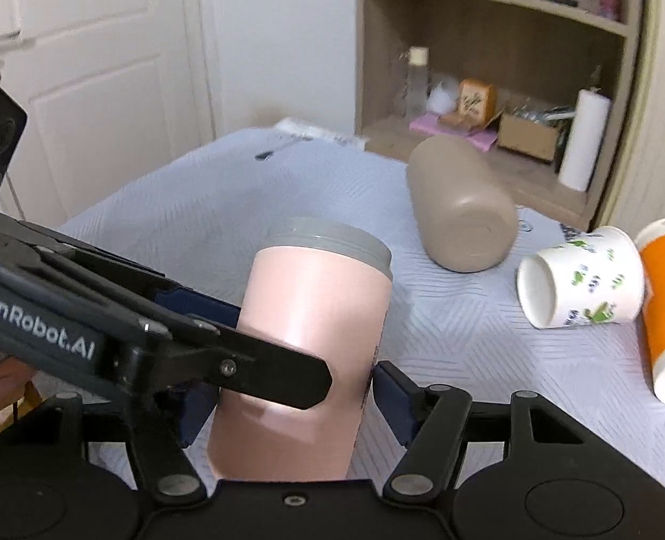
Q1. how far away is the point at (106, 388) from the camera in this shot
A) 40 mm
B) 72 mm
C) 22 mm
D) 13 mm
A1. B)

Q2. Which is nearer in depth, the point at (349, 284) or the point at (316, 165)?
A) the point at (316, 165)
B) the point at (349, 284)
A2. B)

Q3. From where this photo was taken, how far away is the point at (597, 187)?
A) 78 mm
B) 556 mm
C) 289 mm
D) 150 mm
A3. B)

Q4. How far does the point at (428, 531) lie from the point of view of this shot?
A) 16 mm
B) 27 mm
C) 81 mm
D) 47 mm
A4. D)

Q5. How far does the camera sit from the point at (223, 457)?
A) 62 mm
B) 120 mm
A5. B)

Q6. If I'm looking through this camera, how far away is the point at (222, 242)?
A) 1017 mm
B) 317 mm
C) 568 mm
A6. B)

